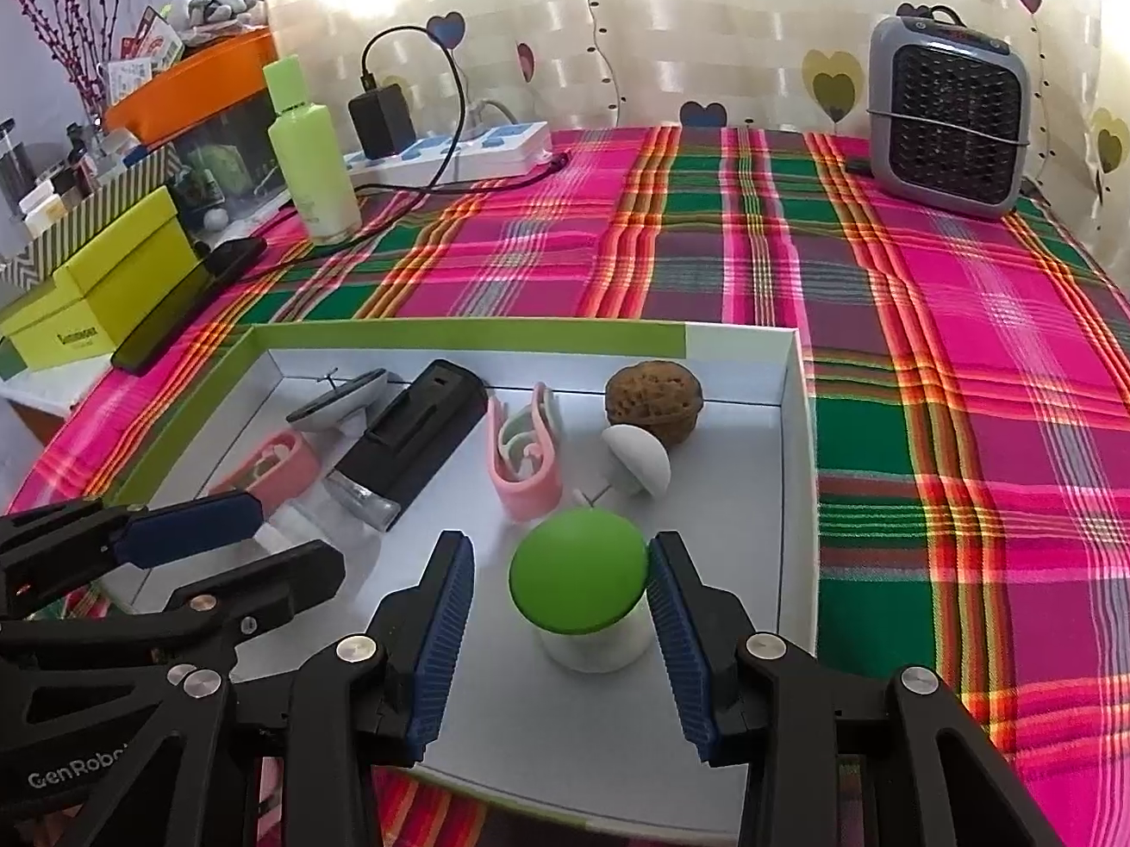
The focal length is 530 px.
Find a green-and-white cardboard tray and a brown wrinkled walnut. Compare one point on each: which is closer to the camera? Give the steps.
Green-and-white cardboard tray: at (546, 739), depth ≈ 11.8 cm
Brown wrinkled walnut: at (656, 397), depth ≈ 15.9 cm
Compare the depths: 11.8 < 15.9
Answer: green-and-white cardboard tray
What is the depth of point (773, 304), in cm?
22.4
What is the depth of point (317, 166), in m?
0.332
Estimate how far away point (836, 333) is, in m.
0.204
